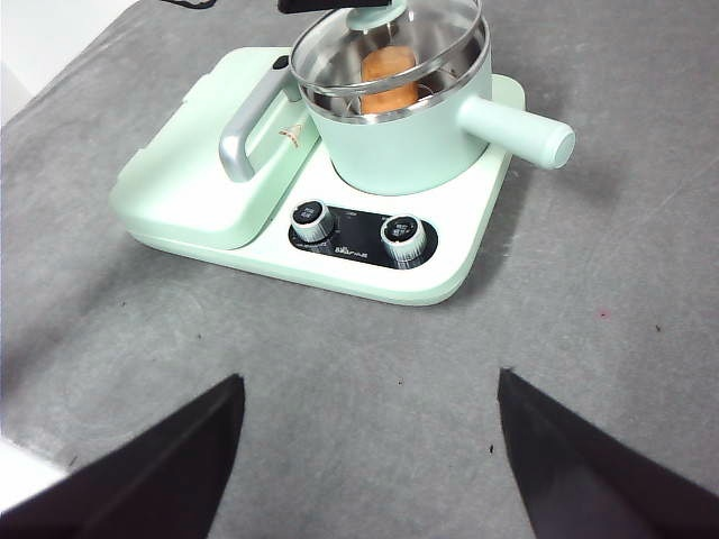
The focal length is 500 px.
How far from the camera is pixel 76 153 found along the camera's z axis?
0.72 m

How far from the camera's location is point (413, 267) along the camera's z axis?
38.7 centimetres

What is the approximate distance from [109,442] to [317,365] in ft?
0.62

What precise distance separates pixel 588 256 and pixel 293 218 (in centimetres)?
24.4

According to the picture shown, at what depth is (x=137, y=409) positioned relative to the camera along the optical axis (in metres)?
0.44

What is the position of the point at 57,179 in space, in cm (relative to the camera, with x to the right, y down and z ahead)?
(-42.4, -12.2, 69.6)

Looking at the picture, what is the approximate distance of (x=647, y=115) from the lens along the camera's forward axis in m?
0.48

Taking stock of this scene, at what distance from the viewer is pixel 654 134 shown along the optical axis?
1.541 feet

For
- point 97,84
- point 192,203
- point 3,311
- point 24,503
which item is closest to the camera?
point 24,503

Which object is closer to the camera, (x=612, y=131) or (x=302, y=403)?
(x=302, y=403)

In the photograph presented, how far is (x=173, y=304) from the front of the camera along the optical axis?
505mm

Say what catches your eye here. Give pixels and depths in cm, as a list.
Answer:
- orange-brown potato (389, 101): 37.0 cm

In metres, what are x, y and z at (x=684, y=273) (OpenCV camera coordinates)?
(0.239, 0.004, 0.385)

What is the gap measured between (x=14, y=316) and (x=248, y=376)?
0.32 metres

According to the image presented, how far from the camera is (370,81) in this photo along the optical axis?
0.40 meters

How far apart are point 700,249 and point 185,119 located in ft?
1.58

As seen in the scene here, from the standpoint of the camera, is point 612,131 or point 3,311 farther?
point 3,311

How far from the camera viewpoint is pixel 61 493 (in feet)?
0.24
